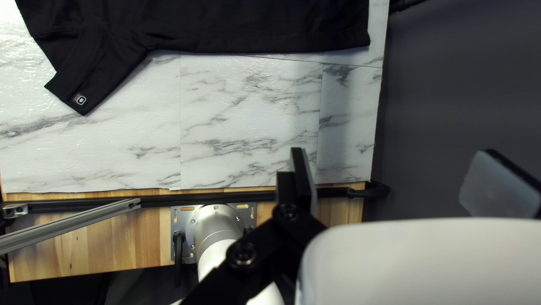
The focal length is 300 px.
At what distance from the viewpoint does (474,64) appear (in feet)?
1.713

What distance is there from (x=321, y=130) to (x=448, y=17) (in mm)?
321

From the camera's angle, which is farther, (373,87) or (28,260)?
(373,87)

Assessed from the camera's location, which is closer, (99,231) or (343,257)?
(343,257)

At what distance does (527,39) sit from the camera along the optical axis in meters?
0.441

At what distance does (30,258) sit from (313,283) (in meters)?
0.689

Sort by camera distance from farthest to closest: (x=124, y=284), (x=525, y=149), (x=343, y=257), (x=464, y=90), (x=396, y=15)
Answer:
1. (x=124, y=284)
2. (x=396, y=15)
3. (x=464, y=90)
4. (x=525, y=149)
5. (x=343, y=257)

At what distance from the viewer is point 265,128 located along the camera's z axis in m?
0.644

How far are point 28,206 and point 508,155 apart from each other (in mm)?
824

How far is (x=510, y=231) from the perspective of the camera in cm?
7.6

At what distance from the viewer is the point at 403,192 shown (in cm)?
71.0

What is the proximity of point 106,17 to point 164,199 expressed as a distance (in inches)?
13.75

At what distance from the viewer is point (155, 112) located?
576mm

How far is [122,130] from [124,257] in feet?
0.865

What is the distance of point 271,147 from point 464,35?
0.414 meters

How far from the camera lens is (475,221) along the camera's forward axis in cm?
8.0

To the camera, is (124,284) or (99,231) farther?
(124,284)

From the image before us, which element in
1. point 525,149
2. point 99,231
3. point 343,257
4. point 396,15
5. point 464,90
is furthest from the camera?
point 396,15

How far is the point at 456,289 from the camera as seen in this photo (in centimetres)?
6.3

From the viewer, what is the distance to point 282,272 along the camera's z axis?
10.7 cm

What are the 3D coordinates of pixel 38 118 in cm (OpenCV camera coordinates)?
(-39.2, -6.3, 52.2)

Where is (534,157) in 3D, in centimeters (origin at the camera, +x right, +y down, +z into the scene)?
(41.4, 0.5, 45.0)

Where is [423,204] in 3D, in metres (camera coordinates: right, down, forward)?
(0.358, 0.112, 0.657)
